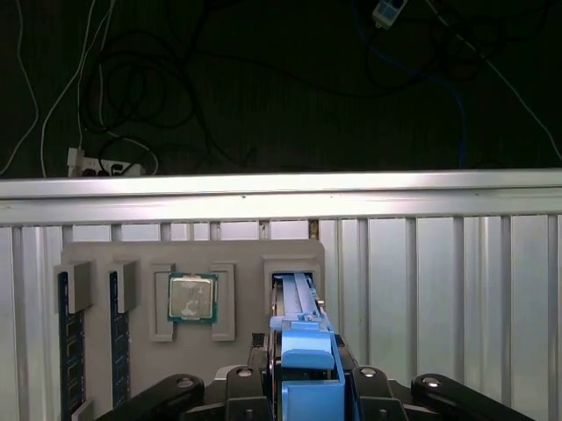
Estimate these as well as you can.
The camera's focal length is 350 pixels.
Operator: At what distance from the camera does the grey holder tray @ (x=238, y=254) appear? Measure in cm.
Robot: Around 27.1 cm.
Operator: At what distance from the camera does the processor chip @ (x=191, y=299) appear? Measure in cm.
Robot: Around 26.1 cm.
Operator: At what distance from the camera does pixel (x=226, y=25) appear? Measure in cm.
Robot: Around 109.2 cm.
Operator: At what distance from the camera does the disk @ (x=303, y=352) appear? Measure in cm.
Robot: Around 12.0 cm.
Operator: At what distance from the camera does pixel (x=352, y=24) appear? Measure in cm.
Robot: Around 110.2 cm.
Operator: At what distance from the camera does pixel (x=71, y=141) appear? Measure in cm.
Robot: Around 110.0 cm.
